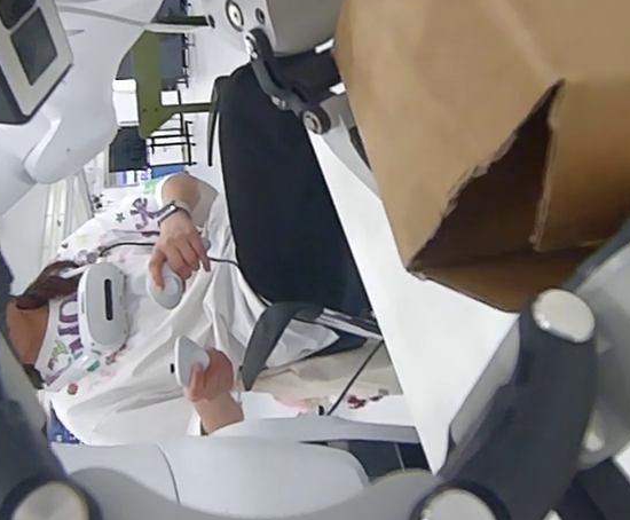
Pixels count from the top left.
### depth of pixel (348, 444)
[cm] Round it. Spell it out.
sixty-four centimetres

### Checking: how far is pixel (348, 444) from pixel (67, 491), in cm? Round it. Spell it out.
sixty centimetres

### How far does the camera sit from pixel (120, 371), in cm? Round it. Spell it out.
ninety-six centimetres

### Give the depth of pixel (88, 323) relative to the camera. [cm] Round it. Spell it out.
ninety-one centimetres

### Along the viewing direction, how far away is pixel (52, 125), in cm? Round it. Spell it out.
forty-seven centimetres

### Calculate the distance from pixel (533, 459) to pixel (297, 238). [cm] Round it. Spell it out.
seventy-four centimetres

